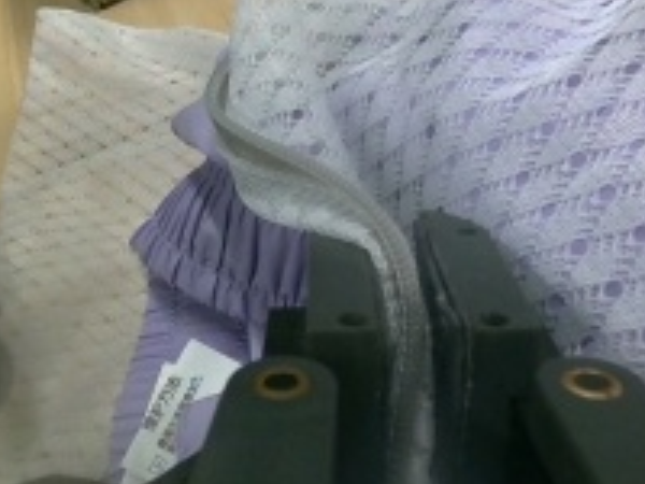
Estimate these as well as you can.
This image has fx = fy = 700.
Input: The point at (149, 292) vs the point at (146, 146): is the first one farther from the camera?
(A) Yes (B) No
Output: (B) No
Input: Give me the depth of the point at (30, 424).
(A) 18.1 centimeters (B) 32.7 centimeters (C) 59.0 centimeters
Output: (A) 18.1 centimeters
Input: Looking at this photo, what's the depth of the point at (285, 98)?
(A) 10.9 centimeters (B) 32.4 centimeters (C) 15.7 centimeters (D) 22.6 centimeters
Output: (A) 10.9 centimeters
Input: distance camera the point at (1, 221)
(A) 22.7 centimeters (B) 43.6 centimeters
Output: (A) 22.7 centimeters
